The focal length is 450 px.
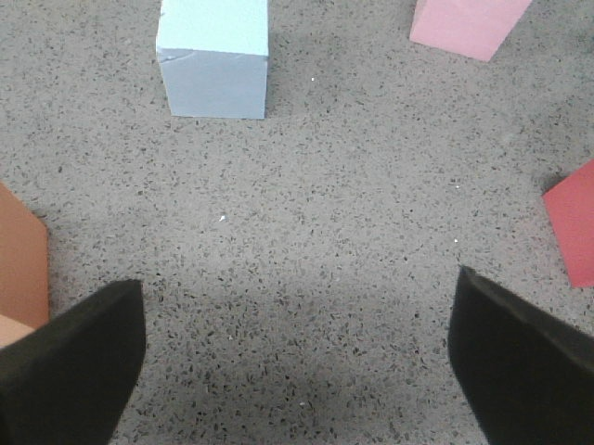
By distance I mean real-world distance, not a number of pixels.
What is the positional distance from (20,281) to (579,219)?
29.6cm

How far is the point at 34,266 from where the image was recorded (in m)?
0.225

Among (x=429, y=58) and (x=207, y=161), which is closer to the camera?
(x=207, y=161)

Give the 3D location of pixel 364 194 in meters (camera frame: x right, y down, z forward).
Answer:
(0.042, -0.005, 0.285)

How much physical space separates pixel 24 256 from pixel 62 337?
168 mm

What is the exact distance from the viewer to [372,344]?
0.807ft

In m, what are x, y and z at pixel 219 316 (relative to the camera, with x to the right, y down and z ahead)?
(-0.042, 0.061, 0.243)

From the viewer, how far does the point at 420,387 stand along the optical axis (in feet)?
0.787

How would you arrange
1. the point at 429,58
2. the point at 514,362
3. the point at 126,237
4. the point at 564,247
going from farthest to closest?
the point at 429,58, the point at 564,247, the point at 126,237, the point at 514,362

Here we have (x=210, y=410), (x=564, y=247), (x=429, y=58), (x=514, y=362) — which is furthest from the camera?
(x=429, y=58)

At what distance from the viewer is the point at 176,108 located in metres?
0.287

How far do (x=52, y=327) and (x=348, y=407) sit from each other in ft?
0.617

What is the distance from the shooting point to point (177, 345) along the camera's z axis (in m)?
0.234

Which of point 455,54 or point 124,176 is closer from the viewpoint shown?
point 124,176

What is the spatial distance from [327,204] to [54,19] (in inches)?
8.98

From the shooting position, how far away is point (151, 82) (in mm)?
303

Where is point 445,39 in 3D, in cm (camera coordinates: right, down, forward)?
(10.9, -11.9, 33.7)

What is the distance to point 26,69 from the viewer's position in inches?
11.64

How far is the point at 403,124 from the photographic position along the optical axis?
0.312m

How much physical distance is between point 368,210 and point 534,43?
0.684ft

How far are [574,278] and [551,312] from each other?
1.04 inches

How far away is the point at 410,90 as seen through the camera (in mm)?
326

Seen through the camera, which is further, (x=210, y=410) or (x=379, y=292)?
(x=379, y=292)
